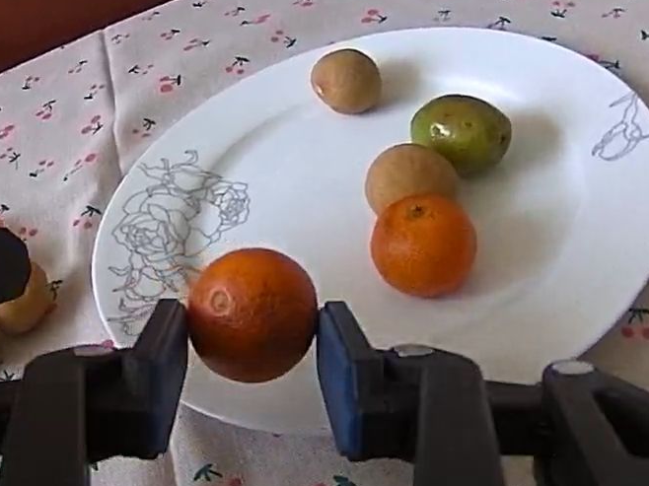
Suppose I mirror this picture across its vertical axis. Would the white plate near [572, 219] then appear on the right or left? Left
Trimming the image upward from its lower edge, which of the orange near [424, 237] or the green fruit near [468, 129] is the first to be trimmed off? The orange
